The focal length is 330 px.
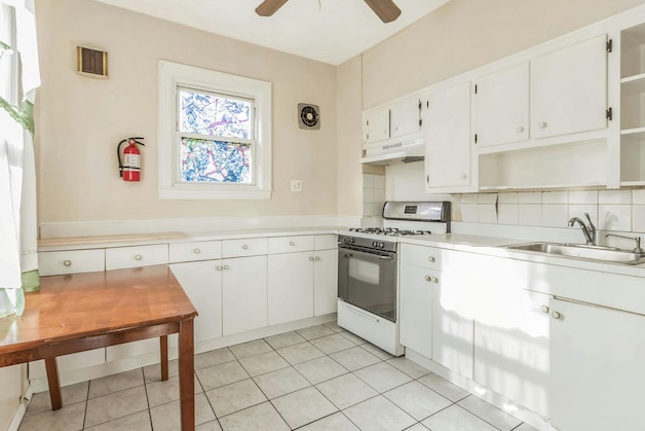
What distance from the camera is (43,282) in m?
1.83

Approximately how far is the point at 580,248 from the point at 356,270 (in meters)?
1.59

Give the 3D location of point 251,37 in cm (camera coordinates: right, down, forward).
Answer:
(-68, -169, 317)

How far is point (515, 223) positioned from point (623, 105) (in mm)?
914

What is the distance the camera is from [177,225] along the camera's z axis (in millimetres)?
2910

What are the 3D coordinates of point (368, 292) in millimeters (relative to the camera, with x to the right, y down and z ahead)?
(386, 650, 2792)

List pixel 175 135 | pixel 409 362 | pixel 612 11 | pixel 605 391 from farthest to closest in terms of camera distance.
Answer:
pixel 175 135, pixel 409 362, pixel 612 11, pixel 605 391

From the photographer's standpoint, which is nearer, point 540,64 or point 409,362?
point 540,64

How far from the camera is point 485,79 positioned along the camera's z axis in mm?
2274

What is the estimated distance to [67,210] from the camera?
8.18ft

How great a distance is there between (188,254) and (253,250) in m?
0.52

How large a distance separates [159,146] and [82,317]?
1925 millimetres

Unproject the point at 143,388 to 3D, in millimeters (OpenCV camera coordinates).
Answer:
(-1164, 1122, 2159)

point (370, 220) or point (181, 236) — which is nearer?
point (181, 236)

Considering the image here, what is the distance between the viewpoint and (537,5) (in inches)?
82.4

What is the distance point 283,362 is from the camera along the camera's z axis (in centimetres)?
249

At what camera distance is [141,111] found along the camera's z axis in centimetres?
275

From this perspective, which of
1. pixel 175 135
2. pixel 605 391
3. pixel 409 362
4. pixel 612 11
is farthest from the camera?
pixel 175 135

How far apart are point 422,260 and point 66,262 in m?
2.32

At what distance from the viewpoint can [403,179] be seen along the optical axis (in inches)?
130

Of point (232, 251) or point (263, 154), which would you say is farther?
point (263, 154)

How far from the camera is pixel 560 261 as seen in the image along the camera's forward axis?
1599 mm

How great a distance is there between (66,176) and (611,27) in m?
3.54
